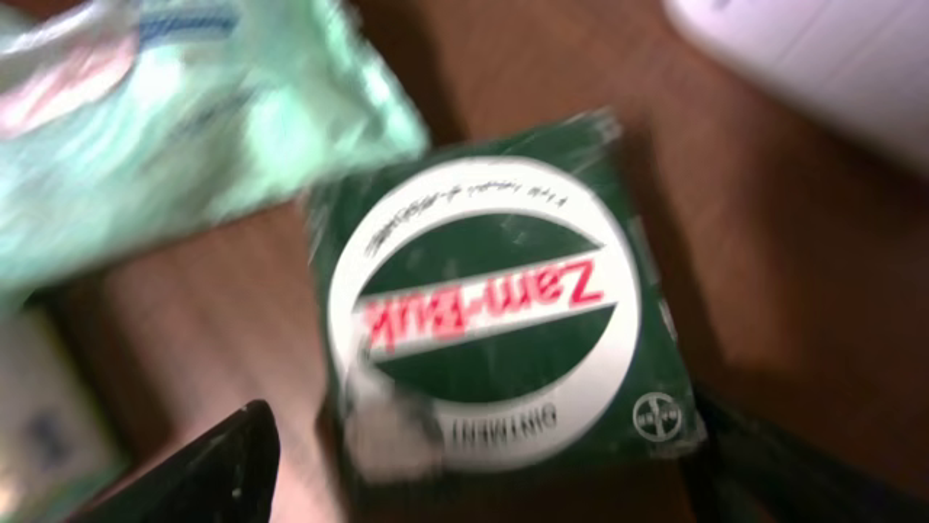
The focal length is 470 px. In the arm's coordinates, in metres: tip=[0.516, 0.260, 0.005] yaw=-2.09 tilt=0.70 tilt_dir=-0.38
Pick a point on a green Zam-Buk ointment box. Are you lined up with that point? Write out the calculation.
Green Zam-Buk ointment box: at (500, 291)
Spot straight below the gripper: (459, 432)
Error right in the picture ≈ 0.008 m
Error up in the picture ≈ 0.026 m
Picture right, in the arm's axes = (cos(yaw), sin(yaw)) = (cos(-2.09), sin(-2.09)) = (-0.496, -0.868)
Picture up, in the arm's axes = (-sin(yaw), cos(yaw)) = (0.868, -0.496)
Move = error right * picture right + error up * picture up = 0.008 * (-0.496, -0.868) + 0.026 * (0.868, -0.496) = (0.019, -0.020) m
New position = tip + move = (0.516, 0.260) + (0.019, -0.020) = (0.535, 0.240) m
Length of the move = sqrt(0.019^2 + (-0.020)^2) = 0.028 m
Lined up (within 0.02 m)? 0.028 >= 0.02, so no
